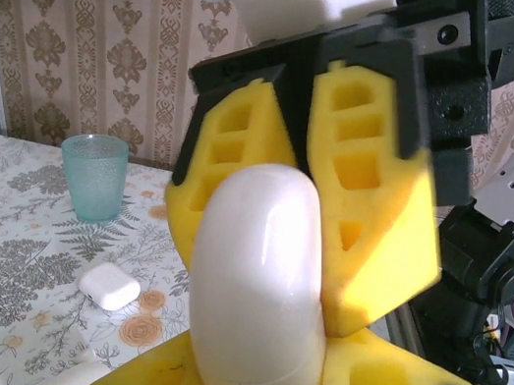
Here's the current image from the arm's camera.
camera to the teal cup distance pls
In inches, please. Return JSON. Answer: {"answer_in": 17.4}
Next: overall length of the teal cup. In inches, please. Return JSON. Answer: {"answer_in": 4.5}
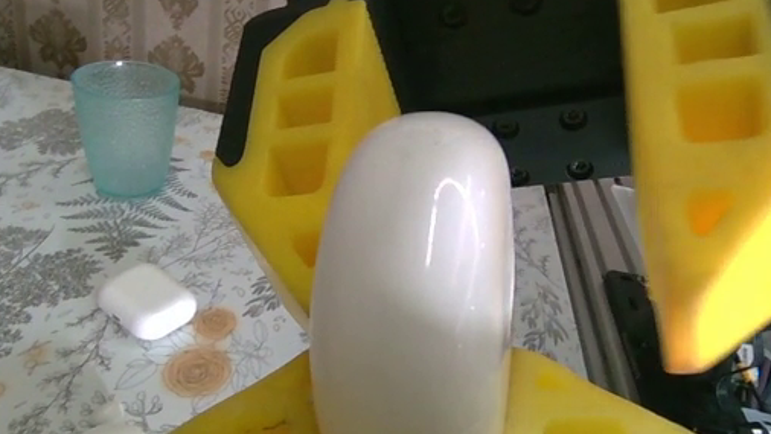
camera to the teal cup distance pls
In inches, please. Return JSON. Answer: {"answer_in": 17.0}
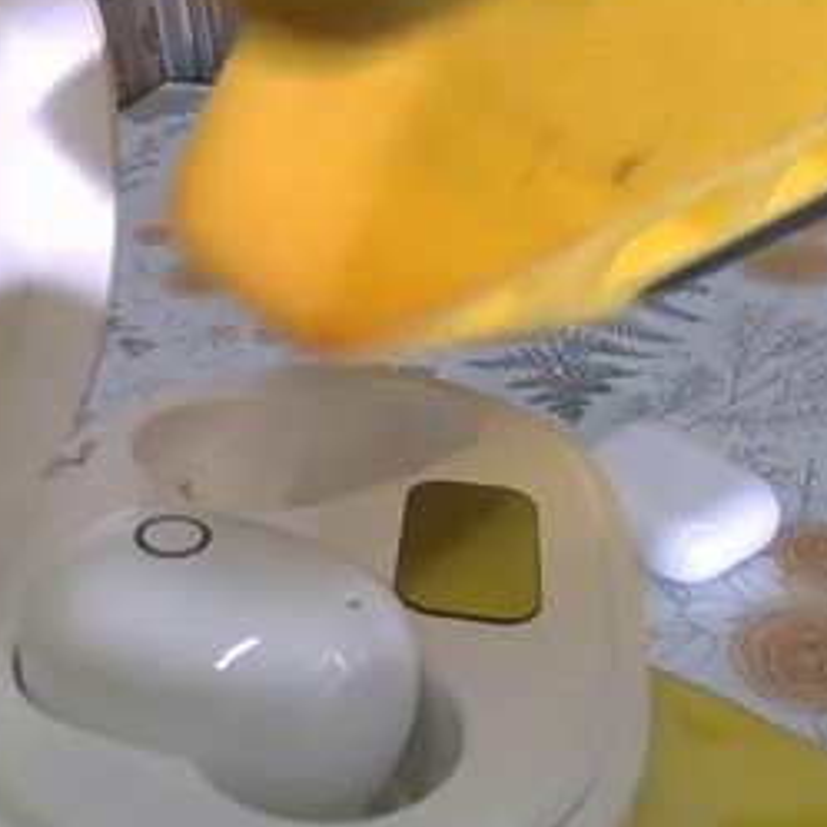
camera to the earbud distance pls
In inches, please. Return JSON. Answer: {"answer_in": 2.4}
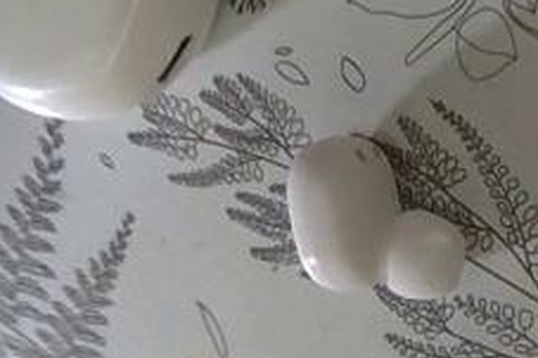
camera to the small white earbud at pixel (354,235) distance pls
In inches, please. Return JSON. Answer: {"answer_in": 4.9}
